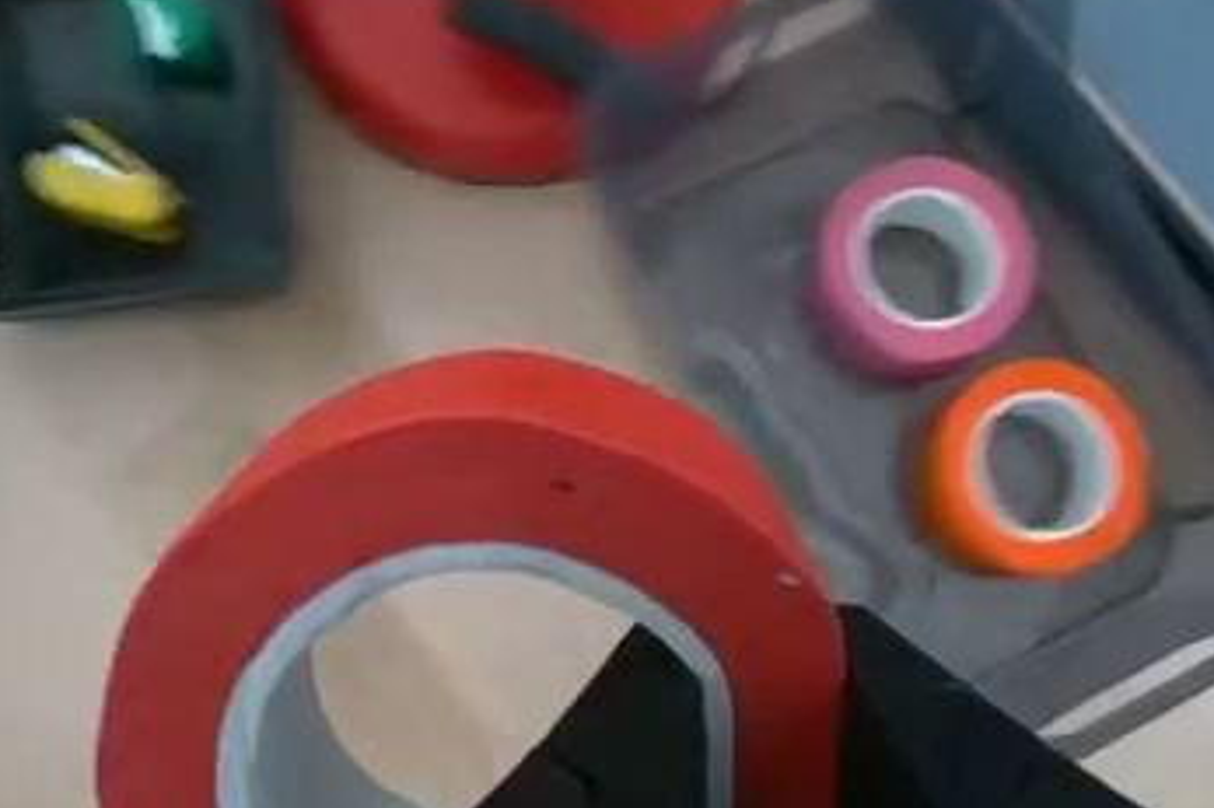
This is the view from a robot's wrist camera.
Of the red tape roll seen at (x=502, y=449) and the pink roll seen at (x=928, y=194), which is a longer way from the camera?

Between the red tape roll seen at (x=502, y=449) and the pink roll seen at (x=928, y=194), the one lying at greater depth is the pink roll.

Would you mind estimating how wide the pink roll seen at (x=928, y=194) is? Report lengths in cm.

A gripper closing on the pink roll seen at (x=928, y=194) needs an opening of about 6.4 centimeters.

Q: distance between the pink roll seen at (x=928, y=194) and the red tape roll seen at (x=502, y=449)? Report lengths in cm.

The red tape roll seen at (x=502, y=449) lies at a distance from the pink roll seen at (x=928, y=194) of about 27.7 centimeters.

